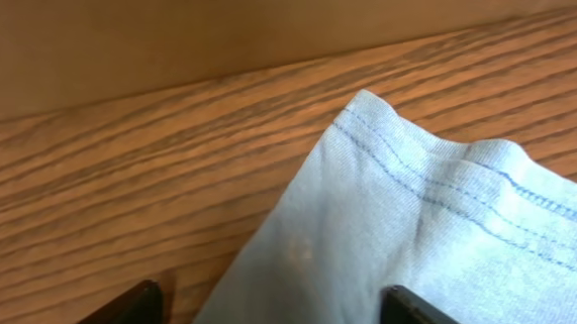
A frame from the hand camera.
Q: How far sideways, vertically and forward or back is the blue cloth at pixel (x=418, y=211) from the tool tip? Use m.
A: 0.049 to the right / 0.016 up / 0.023 forward
